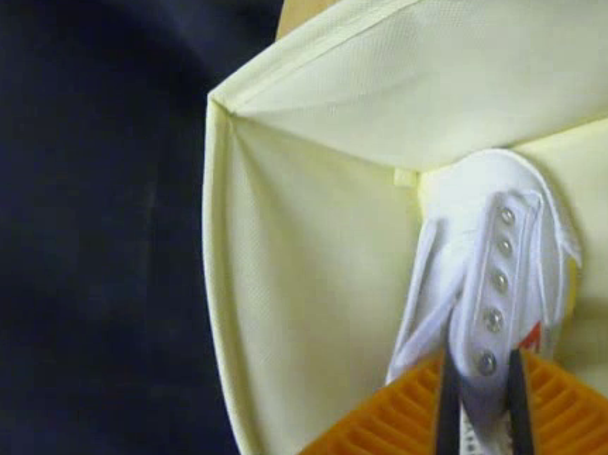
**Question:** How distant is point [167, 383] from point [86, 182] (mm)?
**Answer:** 367

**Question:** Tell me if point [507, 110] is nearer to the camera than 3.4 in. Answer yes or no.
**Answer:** No

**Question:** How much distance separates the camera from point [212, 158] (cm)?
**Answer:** 19.1

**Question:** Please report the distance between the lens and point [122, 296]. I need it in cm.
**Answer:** 68.0

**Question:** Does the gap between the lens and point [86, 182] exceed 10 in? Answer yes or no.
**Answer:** Yes

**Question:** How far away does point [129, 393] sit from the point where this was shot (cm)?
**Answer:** 65.8

